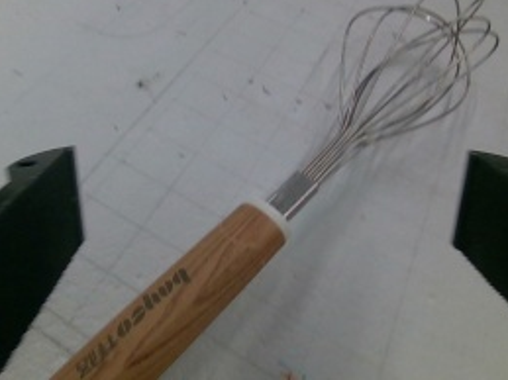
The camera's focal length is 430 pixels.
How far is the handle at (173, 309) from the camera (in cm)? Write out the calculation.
Real size ≈ 2.0 cm
Endpoints: (151, 286), (197, 336)
Size in the image = √((197 − 151)² + (336 − 286)²) = 68 px
Distance = focal length × real size ÷ size in the image = 430 × 2.0 ÷ 68 = 12.6 cm
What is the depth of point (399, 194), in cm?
18.0
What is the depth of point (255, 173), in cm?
17.9
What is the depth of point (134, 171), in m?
0.173
